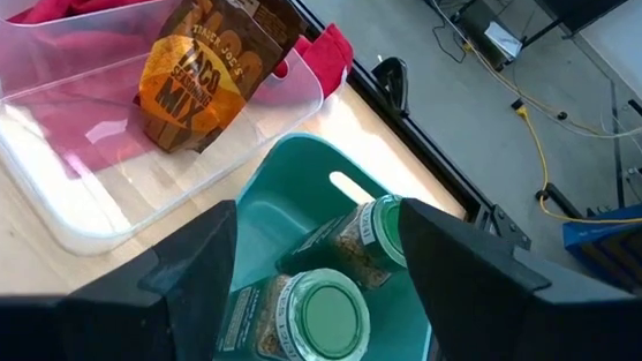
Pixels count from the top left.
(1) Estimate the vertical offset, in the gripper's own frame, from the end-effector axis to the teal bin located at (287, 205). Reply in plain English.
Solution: For the arm to point straight at the teal bin located at (287, 205), its up/down shift in the end effector's frame is 3.7 inches down.
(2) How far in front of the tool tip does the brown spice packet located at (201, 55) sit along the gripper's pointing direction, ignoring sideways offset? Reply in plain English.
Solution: The axial distance from the jaws to the brown spice packet located at (201, 55) is 5.8 inches.
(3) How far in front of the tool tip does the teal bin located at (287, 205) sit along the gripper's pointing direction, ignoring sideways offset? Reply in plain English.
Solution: The axial distance from the jaws to the teal bin located at (287, 205) is 7.0 inches.
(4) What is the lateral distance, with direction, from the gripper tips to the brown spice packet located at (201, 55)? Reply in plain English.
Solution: The sideways correction needed to align the end effector with the brown spice packet located at (201, 55) is 2.5 inches to the left.
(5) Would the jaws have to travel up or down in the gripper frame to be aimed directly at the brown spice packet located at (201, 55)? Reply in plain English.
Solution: For pointing at the brown spice packet located at (201, 55), the required vertical shift in the tool frame is up.
